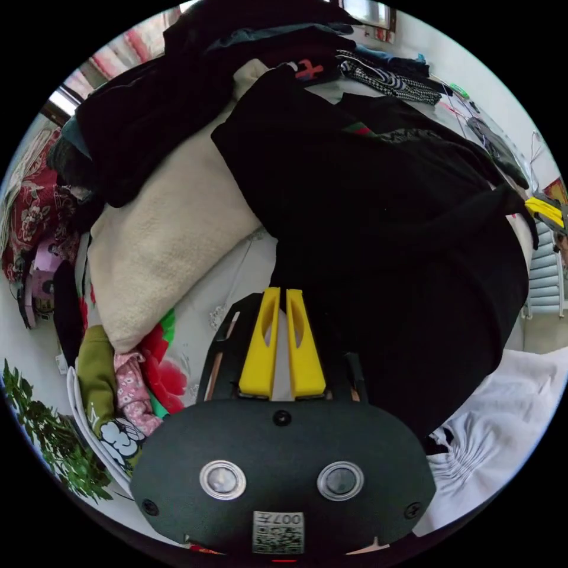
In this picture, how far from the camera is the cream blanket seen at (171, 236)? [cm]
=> About 19.7 centimetres
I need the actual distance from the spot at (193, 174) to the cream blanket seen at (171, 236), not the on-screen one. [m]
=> About 0.106 metres
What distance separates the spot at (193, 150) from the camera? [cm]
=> About 20.3 centimetres
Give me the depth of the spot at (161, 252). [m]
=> About 0.197 metres
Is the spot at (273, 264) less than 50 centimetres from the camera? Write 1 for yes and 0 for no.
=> 1
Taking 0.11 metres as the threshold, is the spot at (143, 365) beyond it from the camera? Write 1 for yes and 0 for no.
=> 1
